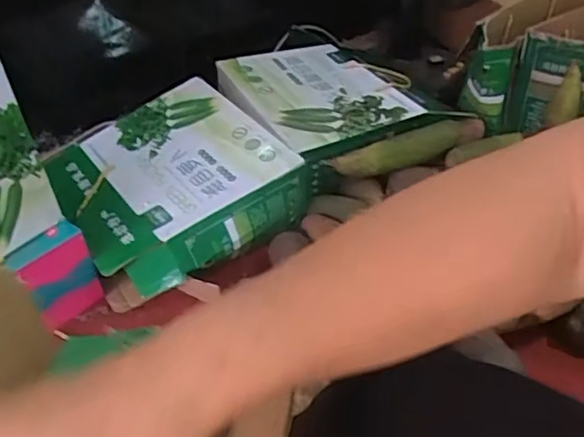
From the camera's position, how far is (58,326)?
2.938ft

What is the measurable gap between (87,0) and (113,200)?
608 mm

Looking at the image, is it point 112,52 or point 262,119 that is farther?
point 112,52

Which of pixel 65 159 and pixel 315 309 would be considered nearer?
pixel 315 309

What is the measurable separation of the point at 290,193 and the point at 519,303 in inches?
28.58

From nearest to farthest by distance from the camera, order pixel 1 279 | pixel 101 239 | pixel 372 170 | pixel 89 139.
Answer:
pixel 1 279 < pixel 101 239 < pixel 372 170 < pixel 89 139

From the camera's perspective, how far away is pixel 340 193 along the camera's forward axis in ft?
3.471

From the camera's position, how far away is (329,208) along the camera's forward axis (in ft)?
3.348

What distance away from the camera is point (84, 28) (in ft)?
4.653

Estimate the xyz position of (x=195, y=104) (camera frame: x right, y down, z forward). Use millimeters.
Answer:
(-182, -216, 1140)

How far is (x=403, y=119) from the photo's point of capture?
1070 millimetres

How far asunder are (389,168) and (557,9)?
0.557 m

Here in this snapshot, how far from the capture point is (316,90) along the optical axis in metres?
1.182

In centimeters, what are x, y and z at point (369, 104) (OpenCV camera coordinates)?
(14.6, -21.3, 113.6)

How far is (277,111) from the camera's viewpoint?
110.3cm

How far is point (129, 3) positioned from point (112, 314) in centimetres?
76.9

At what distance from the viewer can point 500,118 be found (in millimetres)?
1114

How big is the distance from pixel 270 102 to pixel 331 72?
190 mm

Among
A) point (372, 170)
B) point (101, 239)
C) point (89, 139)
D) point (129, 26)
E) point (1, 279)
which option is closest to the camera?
point (1, 279)

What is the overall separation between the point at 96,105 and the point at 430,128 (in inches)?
36.78

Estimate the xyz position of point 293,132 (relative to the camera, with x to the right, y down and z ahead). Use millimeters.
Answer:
(2, -149, 1045)

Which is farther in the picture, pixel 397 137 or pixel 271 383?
pixel 397 137

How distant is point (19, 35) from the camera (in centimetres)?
143.5
